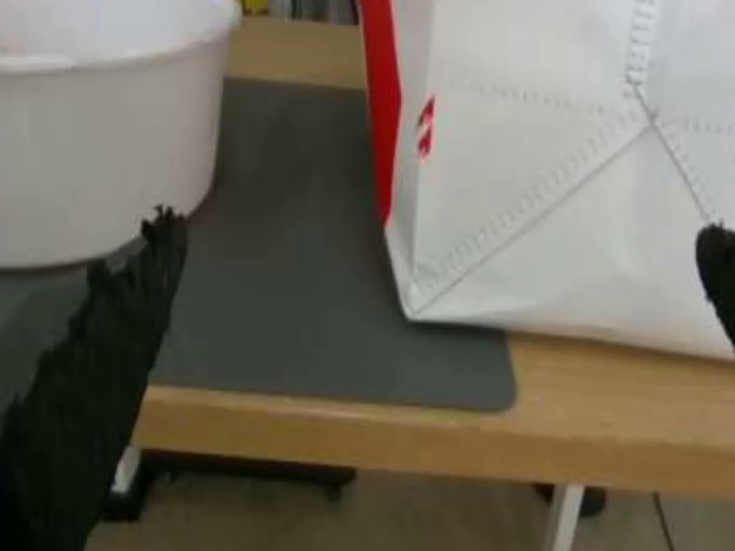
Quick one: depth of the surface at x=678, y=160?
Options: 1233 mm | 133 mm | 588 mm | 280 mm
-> 280 mm
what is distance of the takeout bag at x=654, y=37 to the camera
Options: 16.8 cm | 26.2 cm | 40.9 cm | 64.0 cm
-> 26.2 cm
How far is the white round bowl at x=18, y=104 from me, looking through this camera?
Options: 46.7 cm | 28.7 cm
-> 28.7 cm
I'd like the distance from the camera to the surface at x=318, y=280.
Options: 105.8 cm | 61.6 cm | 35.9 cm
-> 35.9 cm
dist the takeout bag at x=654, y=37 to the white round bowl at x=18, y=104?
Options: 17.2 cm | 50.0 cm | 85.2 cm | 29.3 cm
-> 29.3 cm
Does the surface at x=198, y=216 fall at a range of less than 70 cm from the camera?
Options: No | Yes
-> Yes
